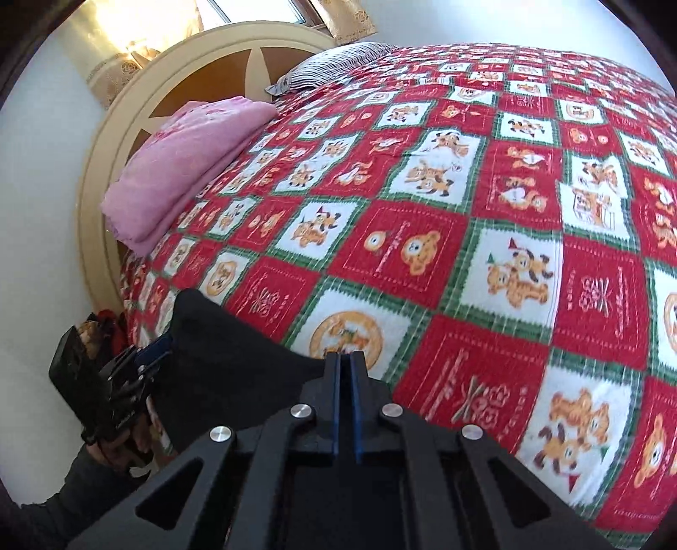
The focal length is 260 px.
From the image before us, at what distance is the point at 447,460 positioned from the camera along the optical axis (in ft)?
0.197

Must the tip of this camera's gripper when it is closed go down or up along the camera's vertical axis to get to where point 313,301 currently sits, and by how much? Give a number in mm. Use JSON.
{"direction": "up", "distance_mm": 28}

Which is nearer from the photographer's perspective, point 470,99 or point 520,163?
point 520,163

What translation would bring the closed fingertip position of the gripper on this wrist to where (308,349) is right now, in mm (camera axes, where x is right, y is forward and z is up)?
(-25, 60, -7)

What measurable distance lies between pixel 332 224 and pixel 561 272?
0.690 feet

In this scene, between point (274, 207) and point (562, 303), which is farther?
point (274, 207)

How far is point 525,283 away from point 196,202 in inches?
25.60

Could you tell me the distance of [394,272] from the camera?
195mm

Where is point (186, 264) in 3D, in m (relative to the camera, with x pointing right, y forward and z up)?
(-0.252, 0.369, 0.044)

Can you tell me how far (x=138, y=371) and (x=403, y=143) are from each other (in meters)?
0.435

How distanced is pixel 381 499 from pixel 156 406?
9.80 inches

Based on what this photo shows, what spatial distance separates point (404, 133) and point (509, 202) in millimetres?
191

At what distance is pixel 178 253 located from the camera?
41.2cm

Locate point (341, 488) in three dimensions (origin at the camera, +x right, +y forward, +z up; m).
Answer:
(0.000, 0.118, -0.113)

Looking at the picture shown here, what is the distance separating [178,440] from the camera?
0.181m

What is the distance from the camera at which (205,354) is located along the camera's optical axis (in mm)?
213

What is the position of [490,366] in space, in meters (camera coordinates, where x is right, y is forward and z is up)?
(0.090, 0.134, -0.046)

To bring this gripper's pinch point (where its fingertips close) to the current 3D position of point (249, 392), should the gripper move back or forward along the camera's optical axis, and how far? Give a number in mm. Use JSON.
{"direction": "forward", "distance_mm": 47}

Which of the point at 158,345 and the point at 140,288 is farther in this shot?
the point at 140,288

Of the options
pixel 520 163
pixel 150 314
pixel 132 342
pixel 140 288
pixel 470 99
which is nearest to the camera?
pixel 520 163

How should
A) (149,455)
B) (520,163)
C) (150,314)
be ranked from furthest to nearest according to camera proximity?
(150,314), (149,455), (520,163)

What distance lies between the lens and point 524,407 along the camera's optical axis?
0.365 feet

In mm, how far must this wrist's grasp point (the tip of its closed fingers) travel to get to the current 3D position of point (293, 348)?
76

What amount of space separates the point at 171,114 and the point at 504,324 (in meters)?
1.192

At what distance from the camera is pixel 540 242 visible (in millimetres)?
157

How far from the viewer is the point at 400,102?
0.366m

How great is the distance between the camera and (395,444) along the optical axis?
0.065 m
